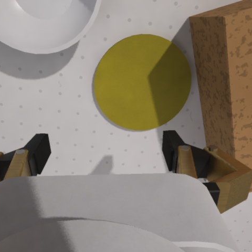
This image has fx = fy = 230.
Of the box at pixel (246,84) and the surface at (158,0), which has the smaller depth?
Answer:
the box at pixel (246,84)
how far away is the coaster at pixel (142,82) from the camera in this shot
Answer in cm. Don't use digits.
Answer:
twenty centimetres
closer one? the surface at (109,146) / the surface at (175,5)
Answer:
the surface at (175,5)
Can you estimate how far the surface at (175,5) is from the coaster at pixel (142,82) (cm)? Don't use digits.
Answer:
six centimetres
